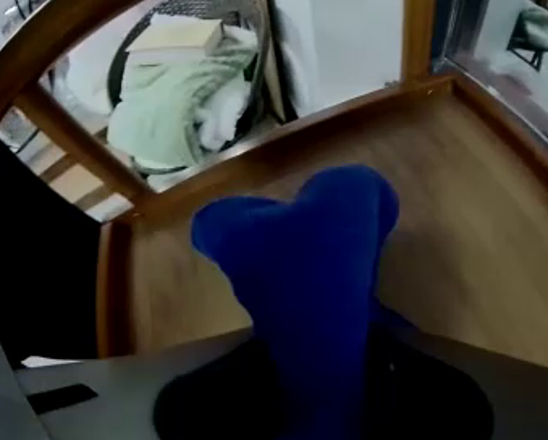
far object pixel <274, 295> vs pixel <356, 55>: pixel <356, 55>
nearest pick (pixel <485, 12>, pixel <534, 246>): pixel <534, 246>
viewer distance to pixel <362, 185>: 3.8 inches
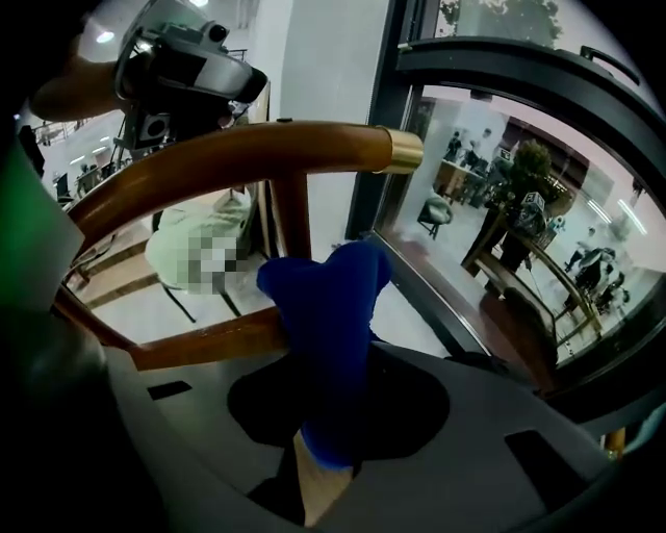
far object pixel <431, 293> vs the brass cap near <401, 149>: pixel <431, 293>
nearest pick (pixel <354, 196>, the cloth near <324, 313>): the cloth near <324, 313>
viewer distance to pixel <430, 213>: 37.7 inches
